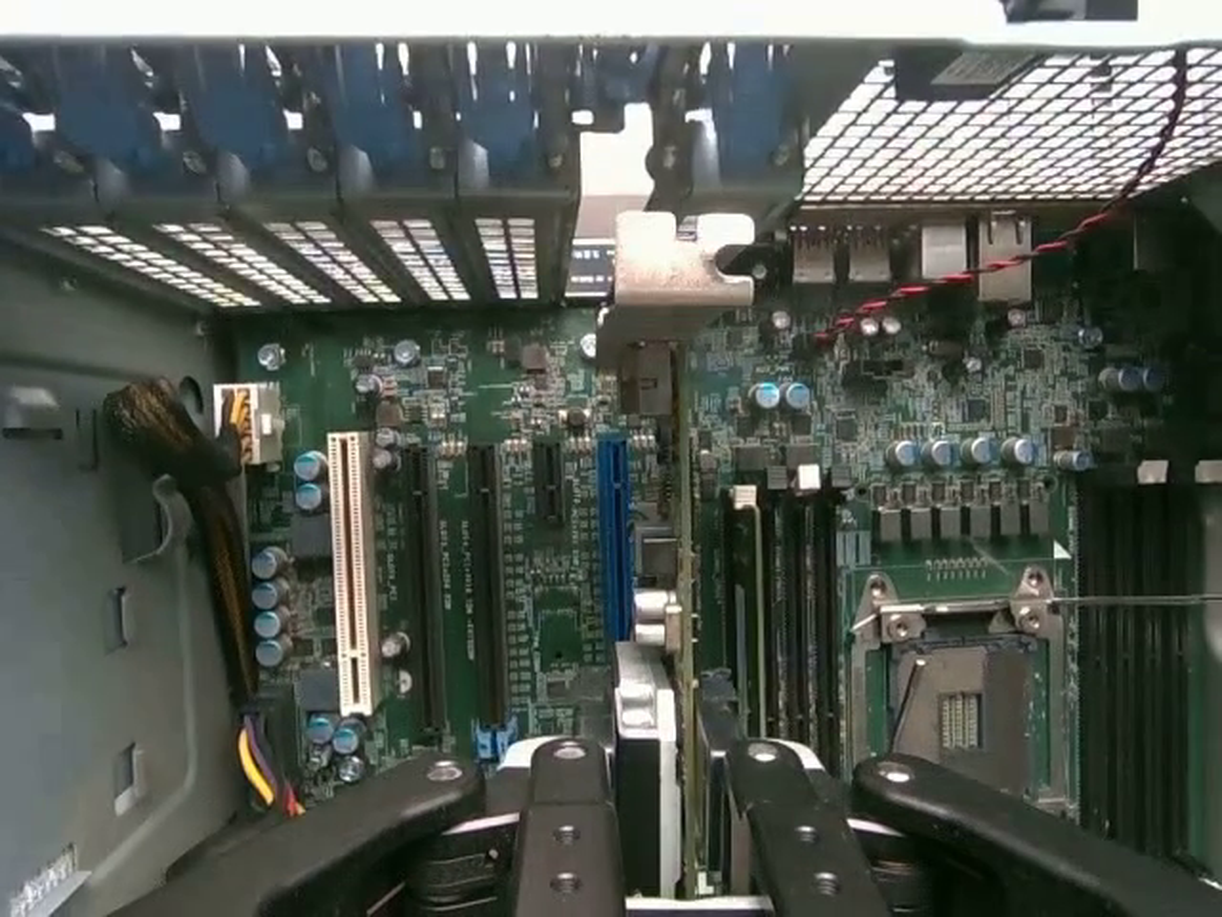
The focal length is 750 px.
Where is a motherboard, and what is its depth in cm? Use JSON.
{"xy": [461, 520], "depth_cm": 24.2}
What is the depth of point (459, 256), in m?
0.175
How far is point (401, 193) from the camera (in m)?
0.133
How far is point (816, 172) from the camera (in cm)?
18.8
